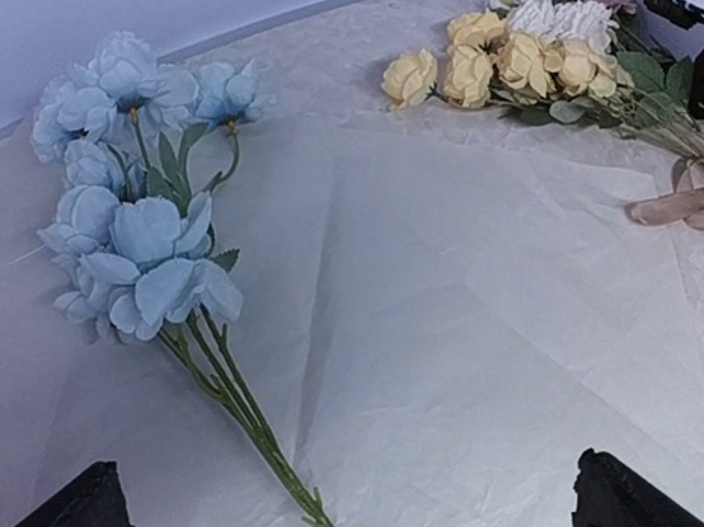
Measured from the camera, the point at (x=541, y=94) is 41.8cm away.
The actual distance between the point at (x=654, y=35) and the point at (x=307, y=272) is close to 52.9cm.
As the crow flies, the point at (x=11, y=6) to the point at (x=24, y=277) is 20.8cm.
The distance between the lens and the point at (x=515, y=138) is 41.3cm.
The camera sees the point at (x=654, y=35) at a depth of 53.6cm.
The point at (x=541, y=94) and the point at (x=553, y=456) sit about 29.4cm from each other.
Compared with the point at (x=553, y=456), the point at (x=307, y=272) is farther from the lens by 5.0cm.
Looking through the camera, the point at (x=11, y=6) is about 31.3cm away.
